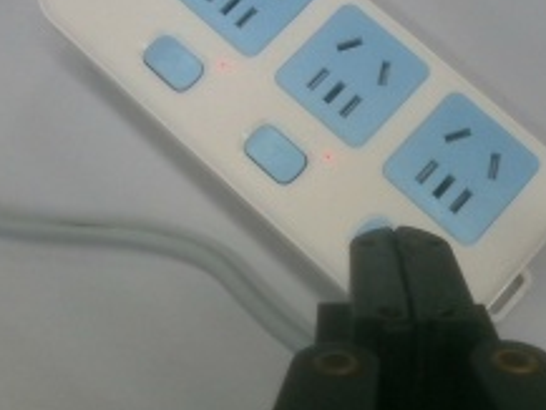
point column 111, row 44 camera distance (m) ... 0.176
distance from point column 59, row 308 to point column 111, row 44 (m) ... 0.087
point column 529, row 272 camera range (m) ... 0.169
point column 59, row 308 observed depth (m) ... 0.190
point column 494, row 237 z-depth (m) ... 0.148
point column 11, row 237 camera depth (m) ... 0.197
